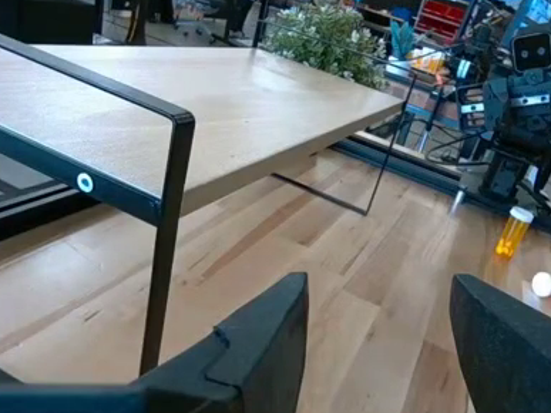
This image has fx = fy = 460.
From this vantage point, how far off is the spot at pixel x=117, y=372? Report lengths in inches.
I'd say 11.5 inches.
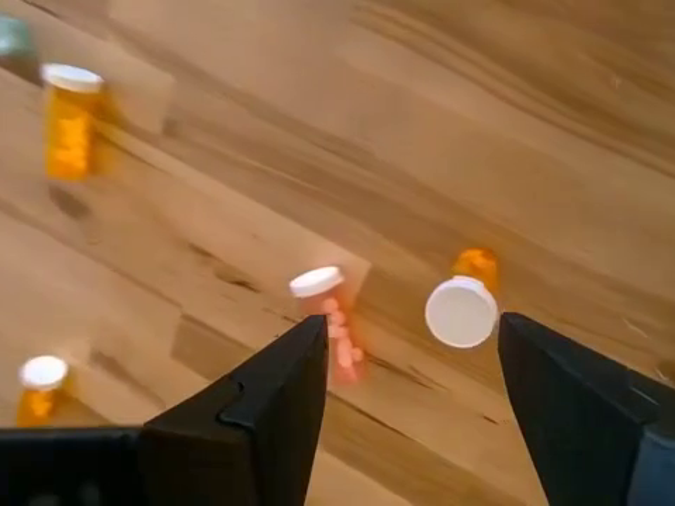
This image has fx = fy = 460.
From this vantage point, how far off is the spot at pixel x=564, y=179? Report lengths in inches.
I'd say 7.9 inches.
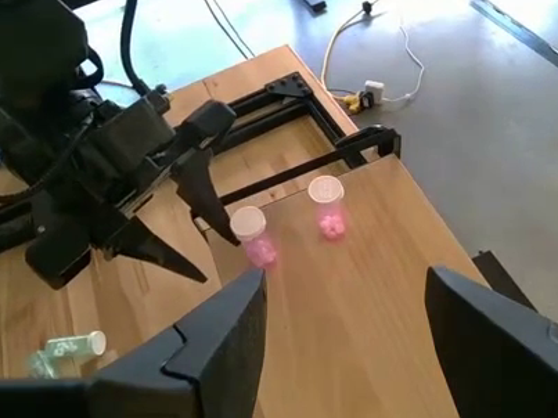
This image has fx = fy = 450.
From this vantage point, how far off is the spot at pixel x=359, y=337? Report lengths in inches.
I'd say 13.2 inches.
